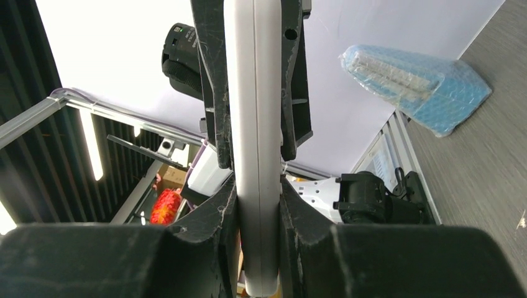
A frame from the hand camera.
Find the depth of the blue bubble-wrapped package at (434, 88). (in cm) 41.7 centimetres
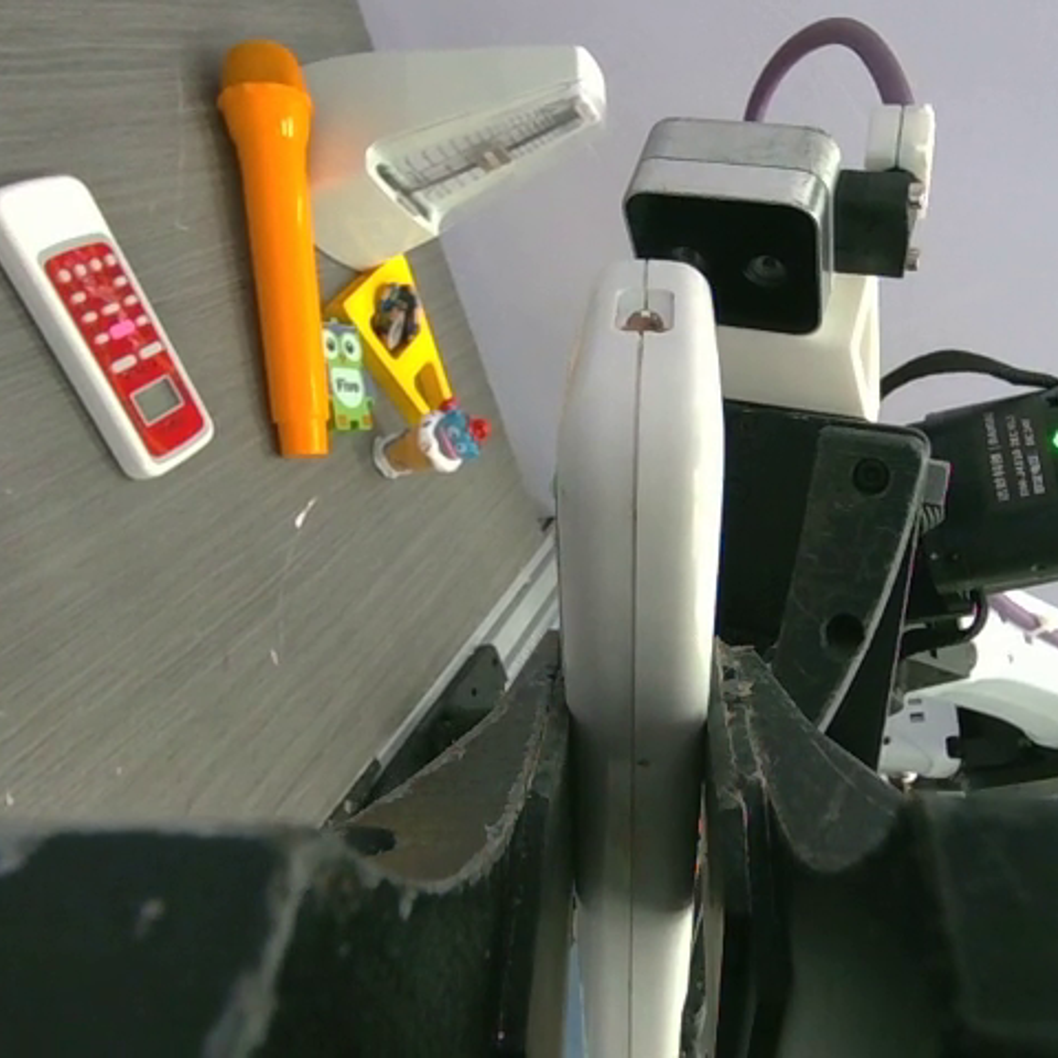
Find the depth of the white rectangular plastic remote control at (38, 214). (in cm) 40.4 centimetres
